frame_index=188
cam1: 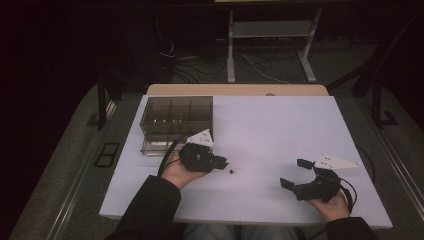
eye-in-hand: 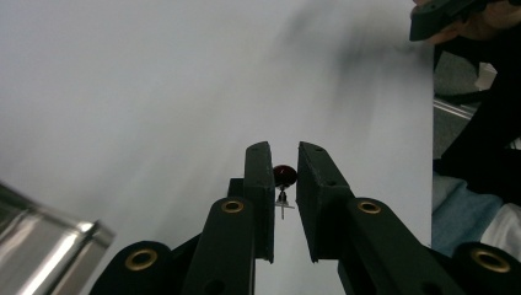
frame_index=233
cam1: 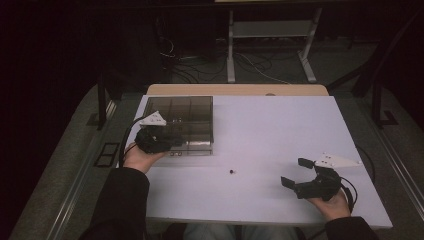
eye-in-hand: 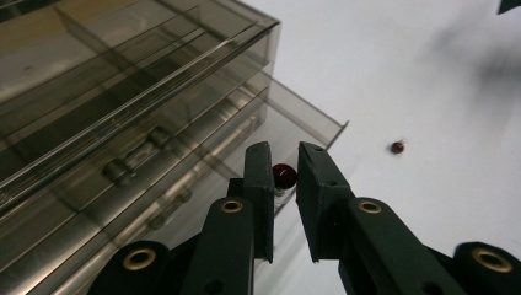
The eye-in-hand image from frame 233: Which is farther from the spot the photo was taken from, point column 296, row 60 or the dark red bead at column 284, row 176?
point column 296, row 60

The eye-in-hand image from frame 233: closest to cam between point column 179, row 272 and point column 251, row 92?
point column 179, row 272

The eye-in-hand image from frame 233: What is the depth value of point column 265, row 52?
about 17.8 centimetres

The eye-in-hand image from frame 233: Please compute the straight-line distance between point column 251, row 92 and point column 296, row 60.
about 13.8 centimetres

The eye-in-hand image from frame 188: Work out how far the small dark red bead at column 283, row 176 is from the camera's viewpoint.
about 9.4 centimetres

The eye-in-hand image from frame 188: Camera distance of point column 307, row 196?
about 8.6 centimetres

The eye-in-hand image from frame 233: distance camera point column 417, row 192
about 23.1 centimetres

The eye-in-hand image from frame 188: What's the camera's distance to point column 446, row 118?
about 113.0 centimetres

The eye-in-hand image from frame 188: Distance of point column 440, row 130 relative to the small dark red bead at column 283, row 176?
about 124.5 centimetres

